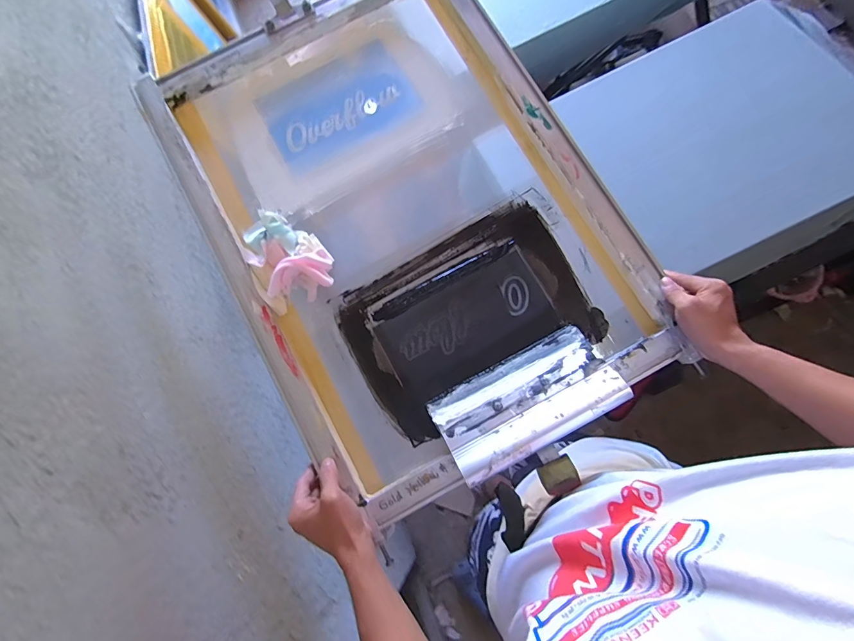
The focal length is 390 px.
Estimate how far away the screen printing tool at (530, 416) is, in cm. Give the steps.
Edge pixels: (454, 461), (617, 370)
Real span parallel to the image plane: about 23.9 cm
Apparent span = sqrt((617 - 454)^2 + (461 - 370)^2) = 187 px
Distance from the camera = focal length * real span / apparent span = 390 * 23.9 / 187 = 49.8 cm
